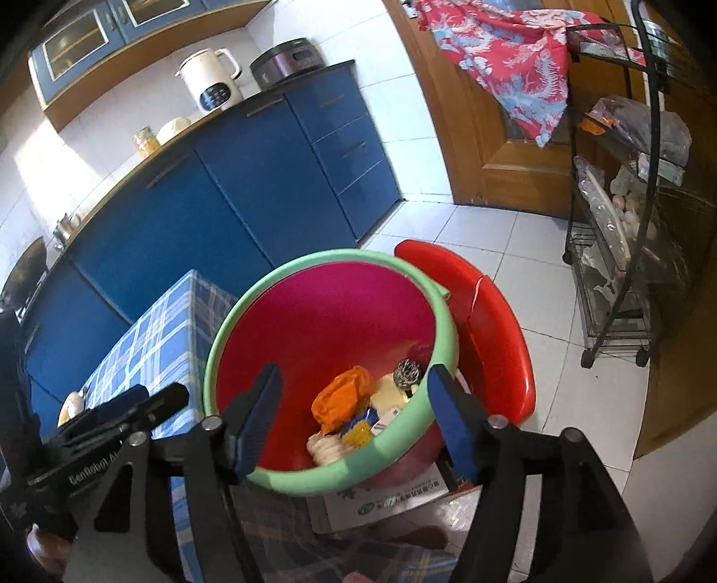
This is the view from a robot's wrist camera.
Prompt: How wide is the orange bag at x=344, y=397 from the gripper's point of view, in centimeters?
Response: 5.9

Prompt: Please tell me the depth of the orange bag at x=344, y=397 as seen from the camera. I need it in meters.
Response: 0.391

